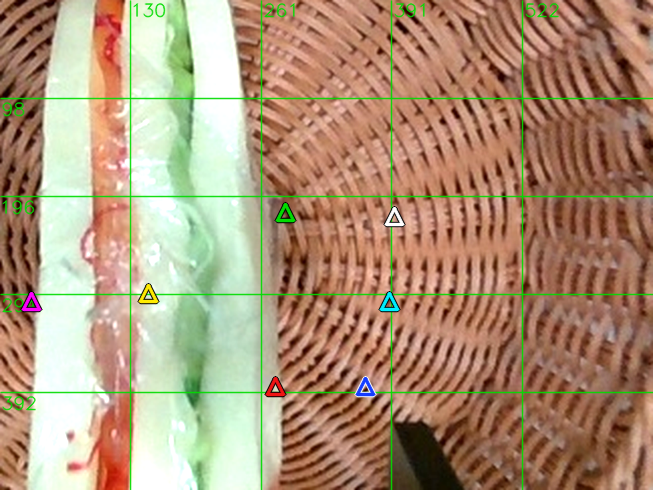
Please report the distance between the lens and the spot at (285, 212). about 244 mm
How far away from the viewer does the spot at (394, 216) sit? about 243 mm
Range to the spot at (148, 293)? about 164 mm
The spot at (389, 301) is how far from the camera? about 251 mm
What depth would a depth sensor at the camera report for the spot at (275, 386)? about 174 mm
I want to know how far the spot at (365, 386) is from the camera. about 263 mm
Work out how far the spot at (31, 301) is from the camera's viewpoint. about 252 mm
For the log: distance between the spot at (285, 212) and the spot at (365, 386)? about 65 mm
